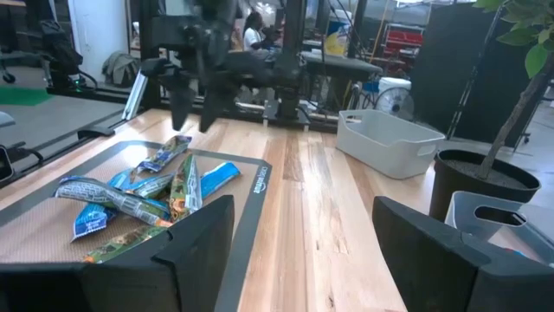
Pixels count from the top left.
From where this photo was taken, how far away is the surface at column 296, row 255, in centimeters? 32.6
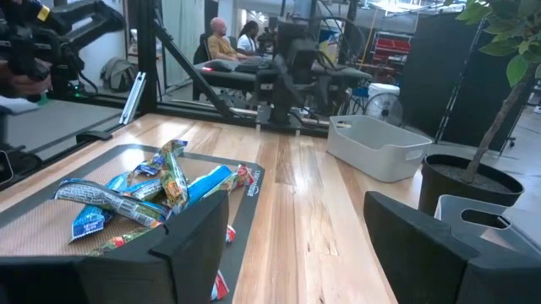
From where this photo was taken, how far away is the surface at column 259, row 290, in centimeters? 27.8
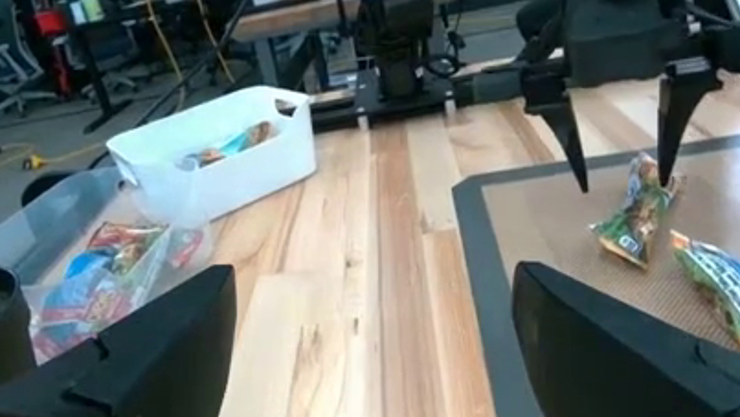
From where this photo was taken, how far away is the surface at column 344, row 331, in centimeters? 38.5
